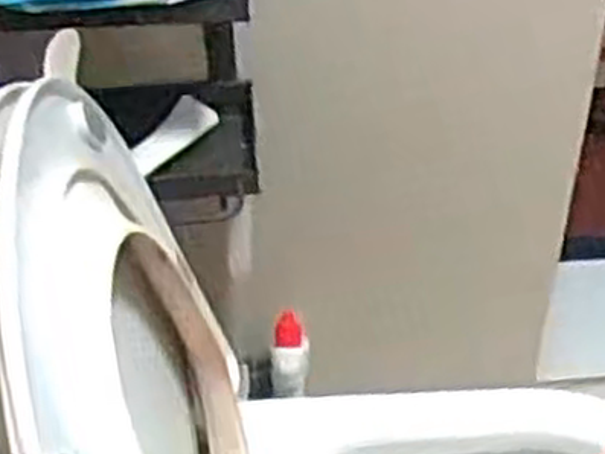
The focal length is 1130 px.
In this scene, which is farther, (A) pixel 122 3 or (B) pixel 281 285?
(B) pixel 281 285

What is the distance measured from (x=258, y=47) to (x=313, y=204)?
279 mm

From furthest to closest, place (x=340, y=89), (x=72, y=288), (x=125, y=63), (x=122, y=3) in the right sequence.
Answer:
(x=340, y=89) > (x=125, y=63) > (x=122, y=3) > (x=72, y=288)

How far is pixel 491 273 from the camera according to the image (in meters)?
1.74

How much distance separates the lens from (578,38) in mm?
1613

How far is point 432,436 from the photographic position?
3.317 feet

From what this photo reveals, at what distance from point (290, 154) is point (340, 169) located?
0.324 feet

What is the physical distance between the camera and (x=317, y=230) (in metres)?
1.63

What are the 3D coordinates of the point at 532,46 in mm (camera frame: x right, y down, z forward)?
(328, -257, 1586)

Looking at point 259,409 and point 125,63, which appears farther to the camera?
point 125,63

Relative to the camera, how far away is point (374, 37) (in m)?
1.47

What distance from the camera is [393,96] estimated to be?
5.220ft

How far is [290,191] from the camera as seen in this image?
1.58 meters

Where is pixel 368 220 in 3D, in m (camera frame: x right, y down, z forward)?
(0.096, -0.010, 1.658)

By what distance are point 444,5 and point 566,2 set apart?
0.590ft

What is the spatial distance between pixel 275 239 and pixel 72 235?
0.94m

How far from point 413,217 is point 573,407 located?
0.68m

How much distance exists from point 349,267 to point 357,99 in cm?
27.2

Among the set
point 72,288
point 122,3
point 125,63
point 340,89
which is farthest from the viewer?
point 340,89

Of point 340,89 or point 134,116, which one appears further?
point 340,89

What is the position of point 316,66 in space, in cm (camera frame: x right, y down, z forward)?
(1.8, -20.9, 146.6)

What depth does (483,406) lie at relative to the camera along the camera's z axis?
1.02m

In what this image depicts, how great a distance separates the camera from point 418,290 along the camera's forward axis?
172.1 centimetres
